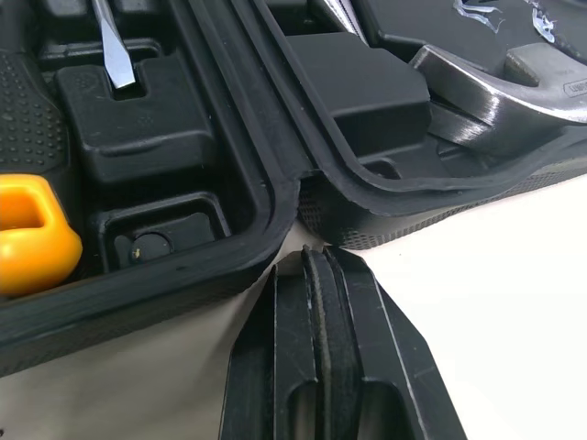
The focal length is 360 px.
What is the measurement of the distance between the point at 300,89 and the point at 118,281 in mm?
61

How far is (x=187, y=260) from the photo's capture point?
64mm

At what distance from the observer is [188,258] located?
0.211ft

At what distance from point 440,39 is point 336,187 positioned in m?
0.08

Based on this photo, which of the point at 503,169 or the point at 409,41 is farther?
the point at 409,41

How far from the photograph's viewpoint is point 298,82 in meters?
0.09

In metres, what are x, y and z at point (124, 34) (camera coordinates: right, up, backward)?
(-0.051, 0.057, -0.109)

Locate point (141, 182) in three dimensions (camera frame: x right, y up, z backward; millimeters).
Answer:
(-36, 9, -85)

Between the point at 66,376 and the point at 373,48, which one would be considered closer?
the point at 66,376

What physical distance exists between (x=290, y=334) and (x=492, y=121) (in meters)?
0.10

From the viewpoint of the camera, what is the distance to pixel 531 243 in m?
0.12

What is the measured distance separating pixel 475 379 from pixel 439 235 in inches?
1.71

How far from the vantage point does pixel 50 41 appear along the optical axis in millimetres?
102

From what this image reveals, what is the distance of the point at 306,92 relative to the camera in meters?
0.09

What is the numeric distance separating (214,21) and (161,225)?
2.33 inches

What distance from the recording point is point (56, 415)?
0.07 meters

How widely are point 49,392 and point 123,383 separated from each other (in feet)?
0.05

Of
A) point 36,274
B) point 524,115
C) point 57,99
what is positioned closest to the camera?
point 36,274

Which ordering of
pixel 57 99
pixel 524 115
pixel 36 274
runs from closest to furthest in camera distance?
pixel 36 274 → pixel 57 99 → pixel 524 115

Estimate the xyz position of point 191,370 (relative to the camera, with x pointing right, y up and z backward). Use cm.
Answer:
(-2.4, -3.6, -8.4)

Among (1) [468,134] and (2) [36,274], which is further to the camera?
(1) [468,134]

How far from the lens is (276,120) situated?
8.6 cm

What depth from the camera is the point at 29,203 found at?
0.211 ft
